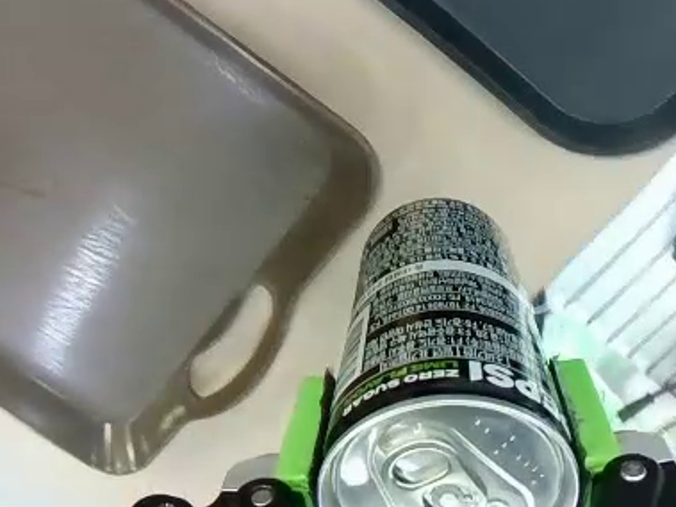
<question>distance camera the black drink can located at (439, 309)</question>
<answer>About 13.3 cm.</answer>
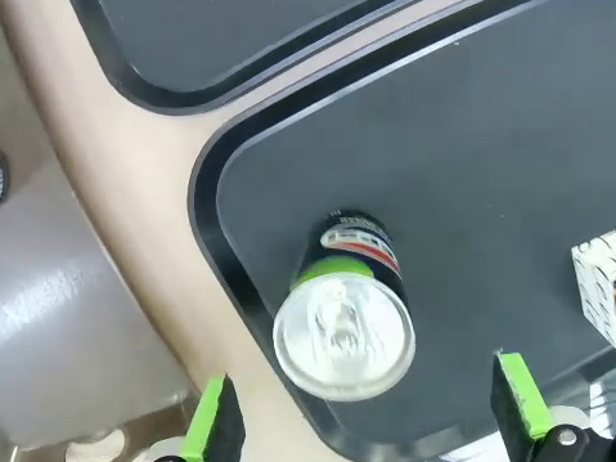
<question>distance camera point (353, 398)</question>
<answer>About 17.3 cm.</answer>
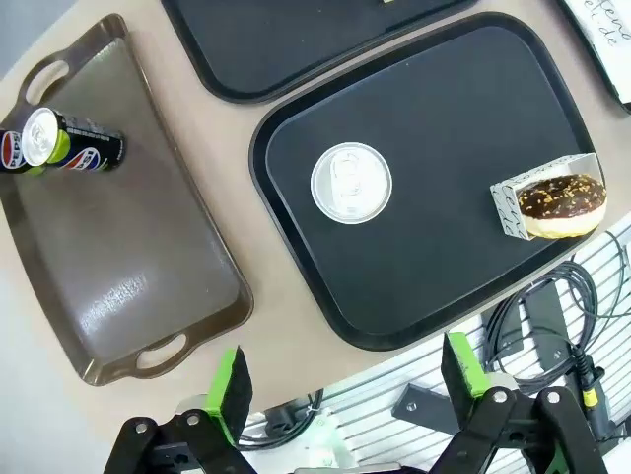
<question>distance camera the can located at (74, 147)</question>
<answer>About 26.2 cm.</answer>
